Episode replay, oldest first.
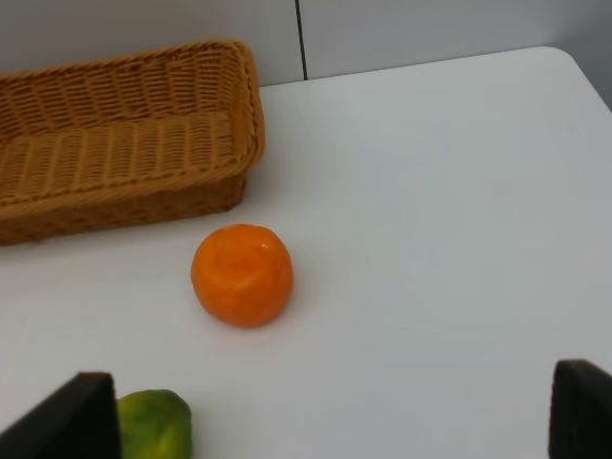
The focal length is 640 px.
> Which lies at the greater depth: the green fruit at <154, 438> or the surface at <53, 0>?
surface at <53, 0>
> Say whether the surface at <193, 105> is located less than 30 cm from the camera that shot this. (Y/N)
N.
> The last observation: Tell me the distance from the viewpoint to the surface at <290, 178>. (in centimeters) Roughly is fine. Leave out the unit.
58
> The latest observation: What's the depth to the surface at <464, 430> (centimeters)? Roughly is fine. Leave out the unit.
40
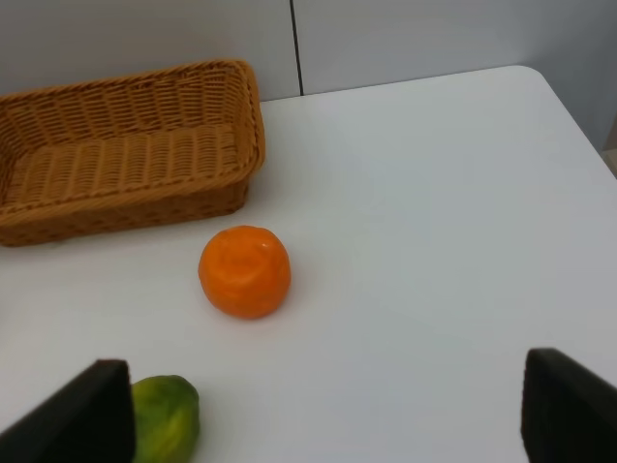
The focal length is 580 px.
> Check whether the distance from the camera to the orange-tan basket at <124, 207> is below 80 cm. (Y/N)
Y.
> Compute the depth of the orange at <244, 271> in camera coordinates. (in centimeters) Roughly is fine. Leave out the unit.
44
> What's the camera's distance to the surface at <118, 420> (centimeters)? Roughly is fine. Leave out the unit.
11
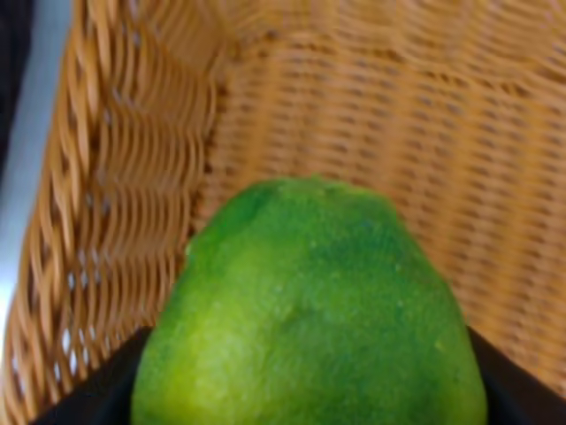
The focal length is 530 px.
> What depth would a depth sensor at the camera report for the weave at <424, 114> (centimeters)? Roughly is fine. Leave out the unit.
20
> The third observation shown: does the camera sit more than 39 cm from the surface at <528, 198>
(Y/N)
N.
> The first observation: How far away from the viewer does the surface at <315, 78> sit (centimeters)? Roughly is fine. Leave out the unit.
69
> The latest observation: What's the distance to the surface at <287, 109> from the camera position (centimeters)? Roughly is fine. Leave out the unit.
20
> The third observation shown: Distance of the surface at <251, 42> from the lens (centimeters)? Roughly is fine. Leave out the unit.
20
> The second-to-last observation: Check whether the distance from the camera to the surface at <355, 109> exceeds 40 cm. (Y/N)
Y.
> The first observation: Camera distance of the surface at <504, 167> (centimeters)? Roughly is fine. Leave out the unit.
56
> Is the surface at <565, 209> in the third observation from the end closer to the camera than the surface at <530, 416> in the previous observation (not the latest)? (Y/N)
N.
